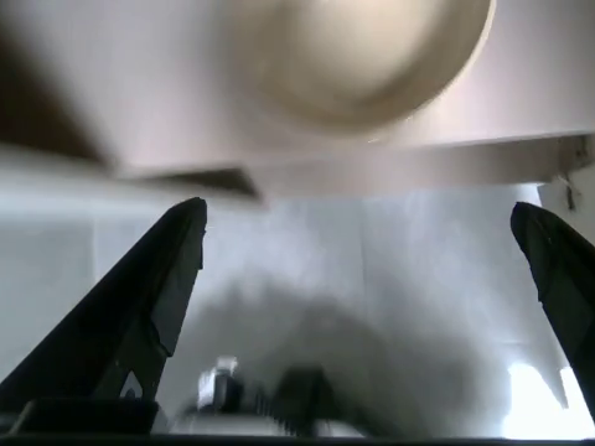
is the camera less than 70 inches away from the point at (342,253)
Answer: Yes
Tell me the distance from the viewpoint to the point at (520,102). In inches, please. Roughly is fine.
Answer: That's 10 inches.
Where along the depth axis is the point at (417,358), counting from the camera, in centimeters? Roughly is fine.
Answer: Maybe 67 centimeters.
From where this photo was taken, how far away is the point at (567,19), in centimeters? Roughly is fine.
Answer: It's about 23 centimeters away.
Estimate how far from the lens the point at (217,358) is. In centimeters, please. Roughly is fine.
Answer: Estimated at 79 centimeters.
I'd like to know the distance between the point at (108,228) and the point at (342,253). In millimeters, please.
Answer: About 480 millimeters.
